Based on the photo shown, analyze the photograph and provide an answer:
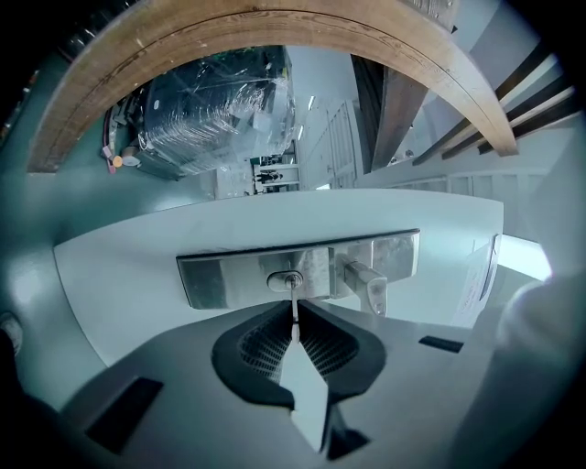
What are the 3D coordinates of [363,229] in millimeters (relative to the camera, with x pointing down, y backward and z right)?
(-6, -161, 88)

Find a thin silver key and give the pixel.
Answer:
[294,310]

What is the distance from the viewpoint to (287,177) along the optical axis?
17.659ft

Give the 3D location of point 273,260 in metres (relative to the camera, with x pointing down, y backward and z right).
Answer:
(0.028, -0.147, -0.022)

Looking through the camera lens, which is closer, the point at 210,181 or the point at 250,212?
the point at 250,212

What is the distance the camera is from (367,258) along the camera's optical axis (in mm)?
158

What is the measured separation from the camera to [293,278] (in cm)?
14.9

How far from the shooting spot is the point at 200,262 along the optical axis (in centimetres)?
13.8

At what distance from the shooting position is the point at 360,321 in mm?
65

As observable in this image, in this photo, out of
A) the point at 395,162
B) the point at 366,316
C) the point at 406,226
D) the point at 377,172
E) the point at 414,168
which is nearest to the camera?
the point at 366,316

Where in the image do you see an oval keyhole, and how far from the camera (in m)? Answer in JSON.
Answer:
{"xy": [286, 280], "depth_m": 0.149}

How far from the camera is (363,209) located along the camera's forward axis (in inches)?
6.29

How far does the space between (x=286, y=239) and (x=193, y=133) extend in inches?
31.69

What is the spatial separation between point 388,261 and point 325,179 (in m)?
3.850

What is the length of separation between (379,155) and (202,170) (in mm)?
1615

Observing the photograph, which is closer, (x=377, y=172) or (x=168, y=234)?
(x=168, y=234)

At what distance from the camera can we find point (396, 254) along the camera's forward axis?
0.165 meters

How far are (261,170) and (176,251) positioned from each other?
5867 millimetres

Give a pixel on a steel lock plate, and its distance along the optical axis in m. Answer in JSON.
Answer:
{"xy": [225, 278], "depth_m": 0.144}

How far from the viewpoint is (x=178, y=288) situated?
0.147m
